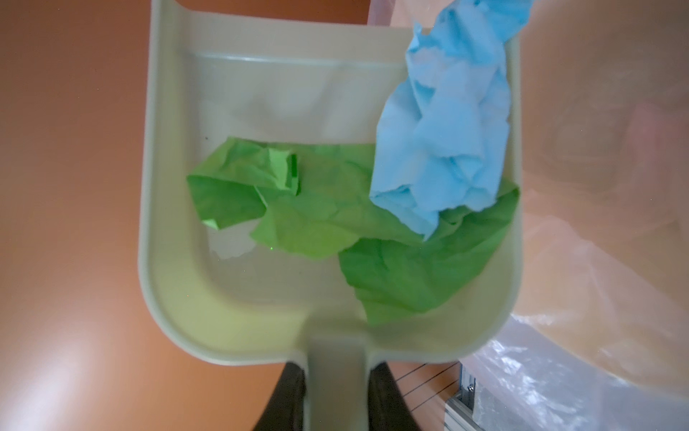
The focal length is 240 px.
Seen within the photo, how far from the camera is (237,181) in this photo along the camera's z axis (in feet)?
0.30

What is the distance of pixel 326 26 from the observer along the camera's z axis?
0.09 metres

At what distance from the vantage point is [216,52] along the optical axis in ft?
0.30

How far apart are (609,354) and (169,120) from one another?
454mm

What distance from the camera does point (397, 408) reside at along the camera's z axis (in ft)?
0.21

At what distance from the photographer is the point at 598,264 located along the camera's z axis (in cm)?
27.7

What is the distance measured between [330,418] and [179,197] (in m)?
0.09

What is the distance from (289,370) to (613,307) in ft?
1.25

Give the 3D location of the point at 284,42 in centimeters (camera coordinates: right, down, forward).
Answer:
(-2.0, -6.2, 9.4)

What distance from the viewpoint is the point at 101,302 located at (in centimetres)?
38.6

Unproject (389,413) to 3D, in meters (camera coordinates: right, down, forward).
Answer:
(0.014, 0.049, 0.063)

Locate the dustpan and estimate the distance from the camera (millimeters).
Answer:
[178,261], 88 millimeters

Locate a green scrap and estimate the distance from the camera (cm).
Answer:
[317, 223], 9.5 cm

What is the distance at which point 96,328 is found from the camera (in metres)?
0.39

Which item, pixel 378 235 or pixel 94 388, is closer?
pixel 378 235

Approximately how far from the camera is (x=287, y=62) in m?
0.10

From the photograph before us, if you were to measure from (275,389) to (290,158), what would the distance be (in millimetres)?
71

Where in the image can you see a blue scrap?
(447, 142)

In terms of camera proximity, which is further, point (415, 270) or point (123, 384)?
point (123, 384)
